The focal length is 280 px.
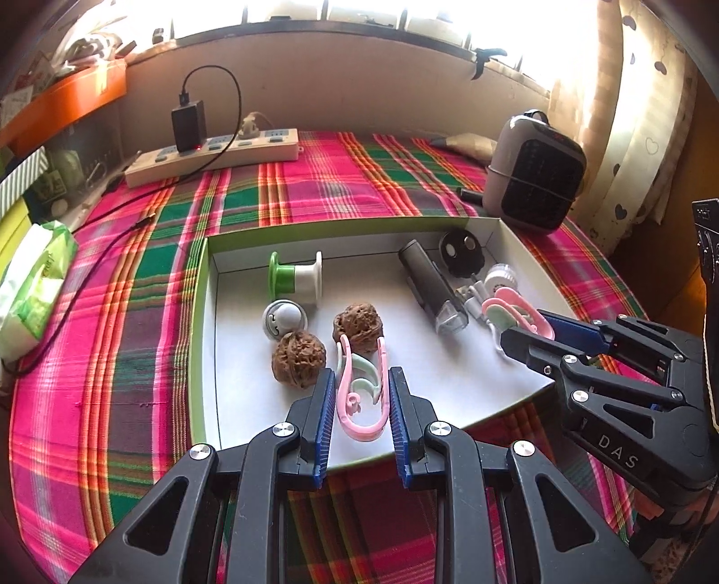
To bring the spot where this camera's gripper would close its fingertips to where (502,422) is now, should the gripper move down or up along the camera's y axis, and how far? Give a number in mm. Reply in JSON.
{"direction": "down", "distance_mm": 36}

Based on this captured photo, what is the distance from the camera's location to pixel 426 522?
4.10 inches

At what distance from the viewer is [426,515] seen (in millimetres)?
107

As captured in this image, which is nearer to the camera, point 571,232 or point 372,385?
point 372,385

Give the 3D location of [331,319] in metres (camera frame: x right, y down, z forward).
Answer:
(-0.017, 0.008, 0.171)

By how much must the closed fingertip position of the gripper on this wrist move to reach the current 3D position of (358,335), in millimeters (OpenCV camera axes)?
(0, -20, 8)

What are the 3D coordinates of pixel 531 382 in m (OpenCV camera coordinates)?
(0.119, 0.053, 0.159)

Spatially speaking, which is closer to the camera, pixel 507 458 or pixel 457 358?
pixel 507 458

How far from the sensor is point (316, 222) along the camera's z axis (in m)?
0.175

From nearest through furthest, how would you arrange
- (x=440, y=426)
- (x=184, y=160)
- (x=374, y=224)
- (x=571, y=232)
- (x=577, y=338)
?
(x=440, y=426) → (x=577, y=338) → (x=374, y=224) → (x=184, y=160) → (x=571, y=232)

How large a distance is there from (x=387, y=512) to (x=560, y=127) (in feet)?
2.068

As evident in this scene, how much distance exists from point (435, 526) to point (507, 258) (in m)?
0.214

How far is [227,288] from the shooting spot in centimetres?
17.5

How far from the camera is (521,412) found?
14.6 centimetres

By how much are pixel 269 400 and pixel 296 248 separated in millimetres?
103

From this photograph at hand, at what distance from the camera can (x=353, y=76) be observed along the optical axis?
364mm

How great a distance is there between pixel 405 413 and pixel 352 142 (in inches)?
16.73

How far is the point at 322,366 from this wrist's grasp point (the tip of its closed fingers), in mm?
18

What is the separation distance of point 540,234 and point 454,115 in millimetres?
332

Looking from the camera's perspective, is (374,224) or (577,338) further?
(374,224)

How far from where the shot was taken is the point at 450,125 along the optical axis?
455 mm

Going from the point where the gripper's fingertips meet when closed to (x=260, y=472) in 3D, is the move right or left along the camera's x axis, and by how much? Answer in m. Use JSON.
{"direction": "left", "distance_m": 0.025}

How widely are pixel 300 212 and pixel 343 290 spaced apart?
10.1cm

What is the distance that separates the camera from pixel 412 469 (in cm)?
6.6

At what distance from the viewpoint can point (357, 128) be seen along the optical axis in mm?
441

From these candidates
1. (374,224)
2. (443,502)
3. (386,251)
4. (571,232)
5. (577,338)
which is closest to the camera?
(443,502)

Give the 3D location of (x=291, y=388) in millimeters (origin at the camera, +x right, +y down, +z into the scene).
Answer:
(-36, 44, 140)
